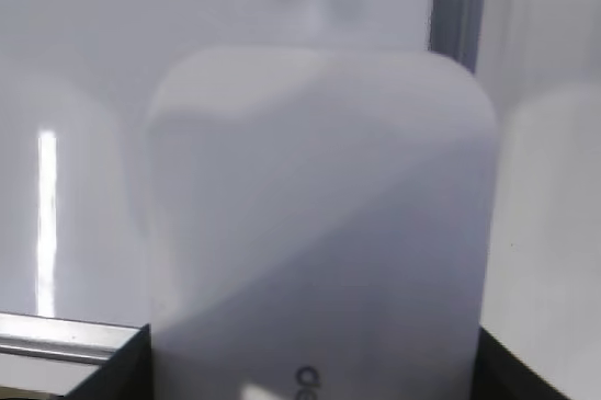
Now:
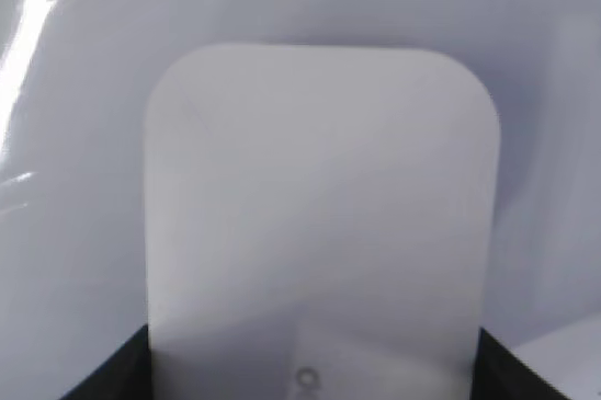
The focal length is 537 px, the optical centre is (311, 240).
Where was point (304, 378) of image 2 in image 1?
moved
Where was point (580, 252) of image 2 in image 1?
out of view
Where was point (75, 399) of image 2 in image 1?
on the gripper
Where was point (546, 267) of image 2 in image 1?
out of view
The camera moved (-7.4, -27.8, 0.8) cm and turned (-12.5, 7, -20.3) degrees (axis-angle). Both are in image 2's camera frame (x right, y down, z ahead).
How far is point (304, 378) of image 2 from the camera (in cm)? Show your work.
Match in image 1: it moved, so can't triangulate
Depth ≈ 10.1 cm
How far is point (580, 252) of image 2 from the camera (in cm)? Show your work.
Match in image 1: out of view, so can't triangulate
Depth ≈ 14.7 cm
